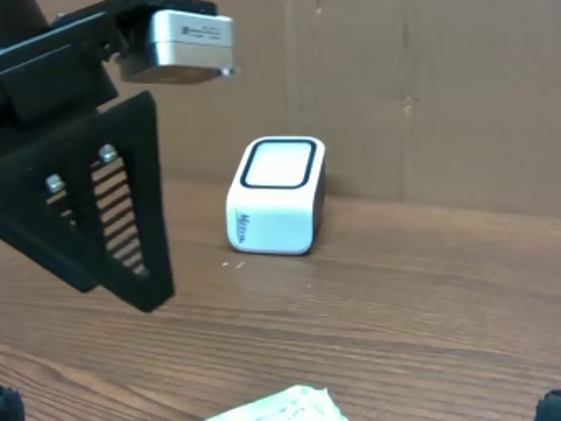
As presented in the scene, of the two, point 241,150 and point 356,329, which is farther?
point 241,150

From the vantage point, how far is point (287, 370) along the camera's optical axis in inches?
15.03

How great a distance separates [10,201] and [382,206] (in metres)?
0.52

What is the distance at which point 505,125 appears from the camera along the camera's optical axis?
56.5 cm

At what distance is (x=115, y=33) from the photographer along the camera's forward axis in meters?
0.18

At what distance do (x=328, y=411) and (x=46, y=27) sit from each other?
0.17m

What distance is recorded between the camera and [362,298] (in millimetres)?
460

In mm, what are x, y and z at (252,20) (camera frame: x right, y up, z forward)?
(-33, 227, 642)

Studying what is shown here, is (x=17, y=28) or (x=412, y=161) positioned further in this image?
(x=412, y=161)

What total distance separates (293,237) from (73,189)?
0.37 meters

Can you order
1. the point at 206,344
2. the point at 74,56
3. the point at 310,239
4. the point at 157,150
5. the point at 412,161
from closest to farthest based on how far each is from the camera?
the point at 74,56, the point at 157,150, the point at 206,344, the point at 310,239, the point at 412,161

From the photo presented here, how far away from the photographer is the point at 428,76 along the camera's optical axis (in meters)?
0.58

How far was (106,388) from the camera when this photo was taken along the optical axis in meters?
0.38

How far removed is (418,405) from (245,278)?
0.21 metres

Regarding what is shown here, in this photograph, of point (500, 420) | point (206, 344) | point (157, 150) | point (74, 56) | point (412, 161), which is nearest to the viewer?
point (74, 56)

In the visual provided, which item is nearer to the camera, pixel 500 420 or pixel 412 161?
pixel 500 420

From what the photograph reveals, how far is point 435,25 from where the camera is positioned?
0.56 m

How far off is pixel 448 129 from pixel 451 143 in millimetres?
17

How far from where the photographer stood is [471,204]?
61.5 centimetres

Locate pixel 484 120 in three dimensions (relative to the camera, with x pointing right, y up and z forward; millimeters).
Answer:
(218, 96, 571)

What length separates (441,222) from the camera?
58.6 centimetres

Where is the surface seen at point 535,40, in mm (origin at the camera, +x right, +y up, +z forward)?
(249, 166, 522)

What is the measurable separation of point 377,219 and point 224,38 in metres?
0.41
